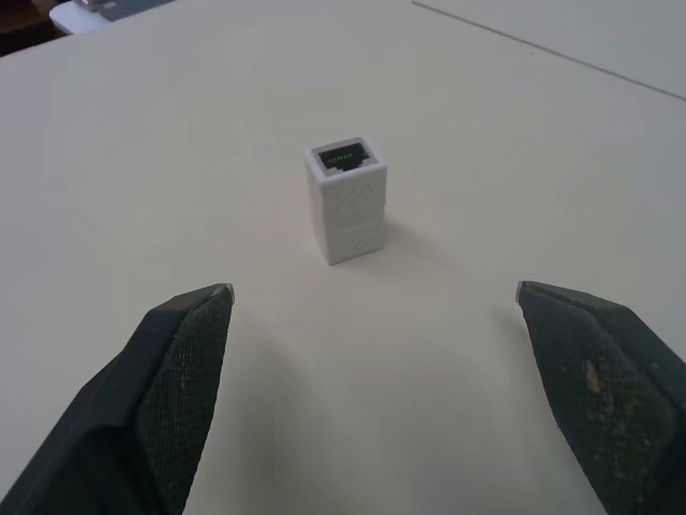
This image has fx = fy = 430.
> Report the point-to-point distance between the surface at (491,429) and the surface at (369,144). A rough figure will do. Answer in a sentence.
They're about 3 inches apart.
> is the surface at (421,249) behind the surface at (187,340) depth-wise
yes
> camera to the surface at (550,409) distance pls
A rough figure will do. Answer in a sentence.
Its depth is about 4 inches.
